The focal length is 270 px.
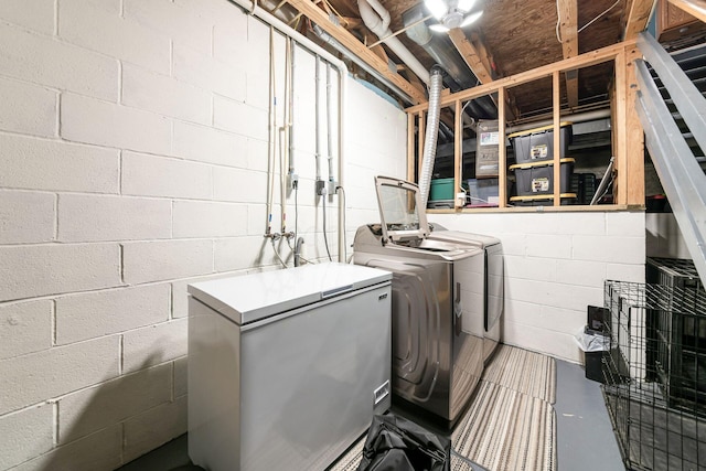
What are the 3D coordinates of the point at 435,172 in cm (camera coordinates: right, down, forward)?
(120, -92, 390)

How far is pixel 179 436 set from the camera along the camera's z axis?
1442 mm

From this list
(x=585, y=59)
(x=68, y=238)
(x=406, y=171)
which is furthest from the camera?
(x=406, y=171)

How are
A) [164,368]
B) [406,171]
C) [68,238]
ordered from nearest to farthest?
[68,238] < [164,368] < [406,171]

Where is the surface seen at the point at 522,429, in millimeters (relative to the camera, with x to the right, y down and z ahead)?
(937, 1074, 1480)

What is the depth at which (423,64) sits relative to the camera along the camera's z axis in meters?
2.88

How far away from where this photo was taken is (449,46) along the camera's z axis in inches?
97.0

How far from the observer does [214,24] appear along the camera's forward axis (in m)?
1.56

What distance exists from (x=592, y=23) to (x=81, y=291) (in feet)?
12.9

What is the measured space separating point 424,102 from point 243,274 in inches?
110

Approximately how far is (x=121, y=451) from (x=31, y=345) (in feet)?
2.13

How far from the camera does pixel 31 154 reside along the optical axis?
3.43 feet

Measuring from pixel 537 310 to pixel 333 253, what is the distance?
74.1 inches

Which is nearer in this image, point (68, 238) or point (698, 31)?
point (68, 238)

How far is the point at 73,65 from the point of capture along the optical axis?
1125 millimetres

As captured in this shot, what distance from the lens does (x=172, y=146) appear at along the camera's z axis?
4.64 feet

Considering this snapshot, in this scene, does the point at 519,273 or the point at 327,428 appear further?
the point at 519,273

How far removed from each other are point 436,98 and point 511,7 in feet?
2.85

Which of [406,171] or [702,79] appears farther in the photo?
[406,171]

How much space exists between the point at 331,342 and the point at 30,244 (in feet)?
4.11

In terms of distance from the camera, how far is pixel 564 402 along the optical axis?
1706 mm

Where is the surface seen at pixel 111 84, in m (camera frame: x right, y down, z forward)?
(-1.10, -0.69, 1.22)

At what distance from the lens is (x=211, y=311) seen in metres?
1.03
